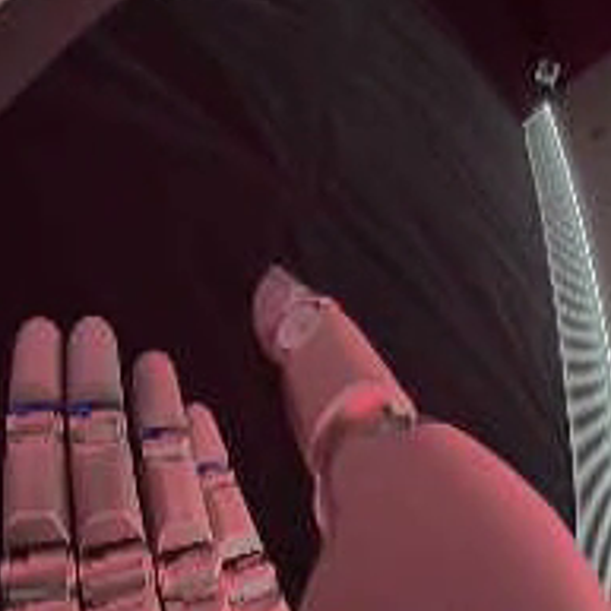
Operator: Which is at less depth: the point at [561, 52] or the point at [574, 340]?
Robot: The point at [574, 340]
Operator: Which is at less depth: the point at [375, 17] or the point at [305, 30]?
Robot: The point at [305, 30]
Operator: Which is at less depth: the point at [451, 248] or the point at [580, 74]?
Robot: The point at [451, 248]
